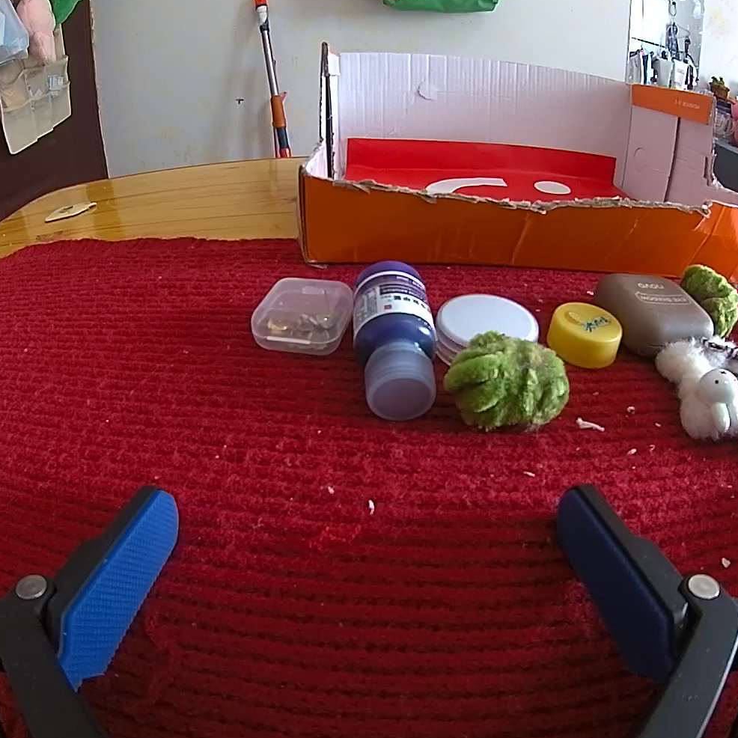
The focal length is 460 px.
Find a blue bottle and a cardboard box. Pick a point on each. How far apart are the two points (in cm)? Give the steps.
Blue bottle: at (392, 313), depth ≈ 14.3 cm
Cardboard box: at (674, 218), depth ≈ 18.0 cm
Gap in the image plane ≈ 15.2 cm
Depth gap = 18.0 - 14.3 = 3.7 cm
Straight-line distance = √(gap in the image plane² + depth gap²) = √(15.2² + 3.7²) = 15.6 cm
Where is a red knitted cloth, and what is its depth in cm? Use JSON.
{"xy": [325, 648], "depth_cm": 8.3}
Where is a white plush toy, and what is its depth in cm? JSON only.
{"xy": [729, 394], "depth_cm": 11.5}
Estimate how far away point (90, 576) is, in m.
0.07
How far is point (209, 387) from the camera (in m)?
0.15
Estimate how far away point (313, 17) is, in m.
1.06
